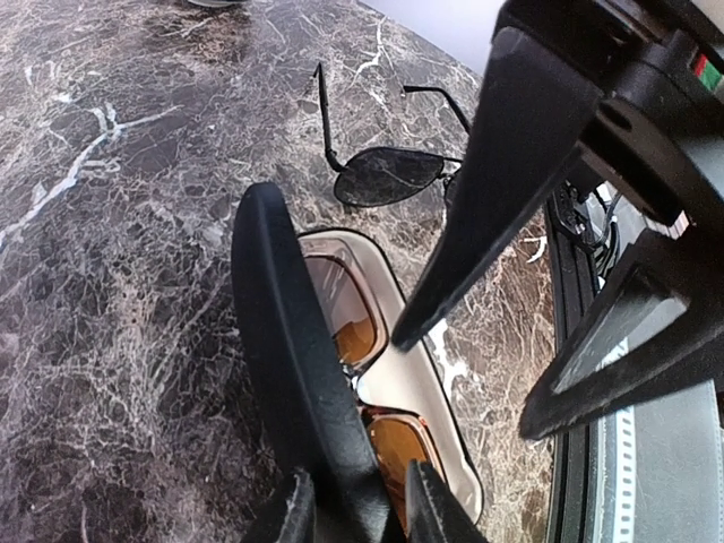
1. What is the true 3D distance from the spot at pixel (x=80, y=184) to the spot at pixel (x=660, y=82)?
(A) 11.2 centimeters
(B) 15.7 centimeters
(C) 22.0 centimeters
(C) 22.0 centimeters
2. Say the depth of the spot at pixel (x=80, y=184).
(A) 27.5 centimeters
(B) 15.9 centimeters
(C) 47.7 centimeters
(B) 15.9 centimeters
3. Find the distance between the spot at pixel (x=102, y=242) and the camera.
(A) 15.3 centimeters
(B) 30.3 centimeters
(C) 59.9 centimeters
(A) 15.3 centimeters
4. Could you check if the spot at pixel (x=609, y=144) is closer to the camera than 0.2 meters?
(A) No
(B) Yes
(B) Yes
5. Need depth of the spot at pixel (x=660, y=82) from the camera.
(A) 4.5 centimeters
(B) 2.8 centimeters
(A) 4.5 centimeters
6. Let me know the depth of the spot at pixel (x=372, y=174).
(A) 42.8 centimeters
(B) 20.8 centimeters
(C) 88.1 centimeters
(B) 20.8 centimeters
